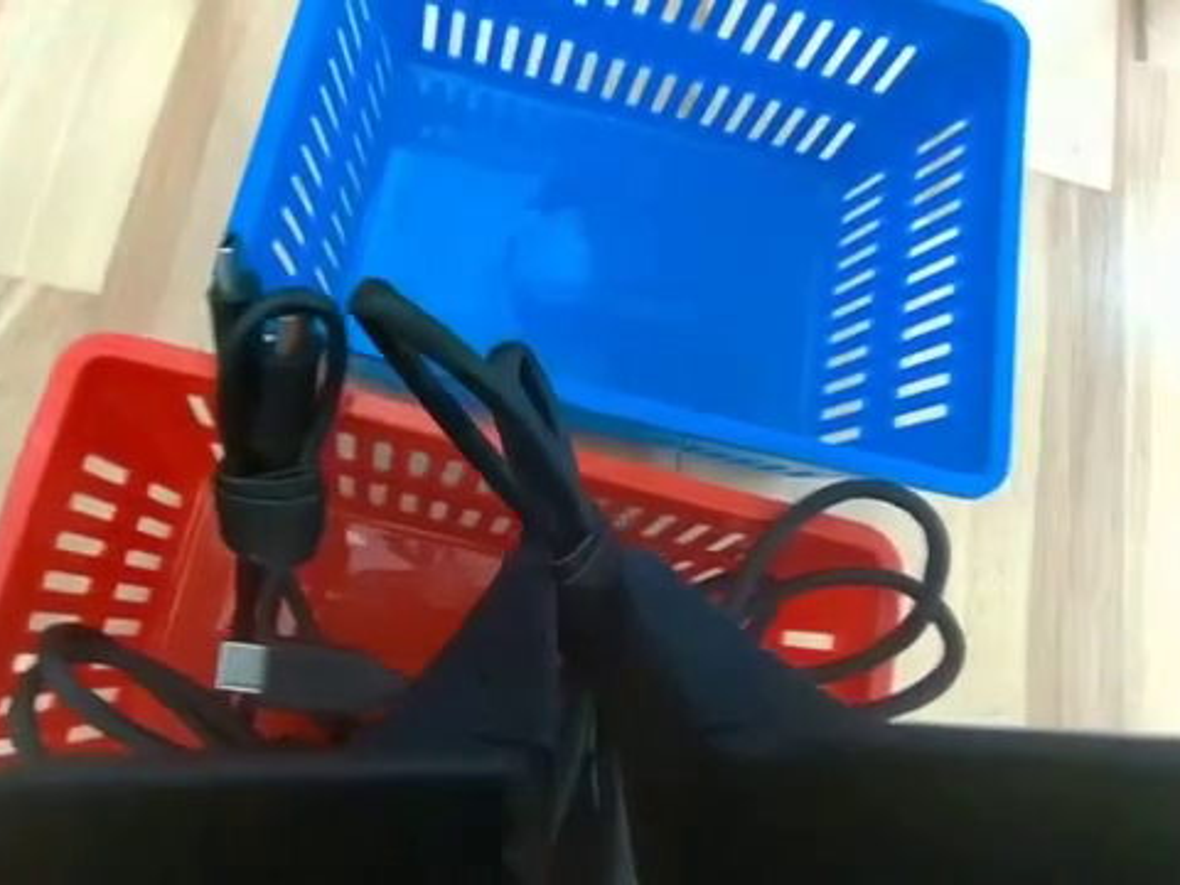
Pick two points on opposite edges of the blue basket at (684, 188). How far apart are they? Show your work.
True size ≈ 15.3 cm
Edge pixels: (235, 214), (1016, 250)
Size in the image = √((1016 - 235)² + (250 - 214)²) = 782 px
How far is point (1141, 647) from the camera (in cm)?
21.1
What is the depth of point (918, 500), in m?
0.151
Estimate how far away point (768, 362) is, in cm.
21.0
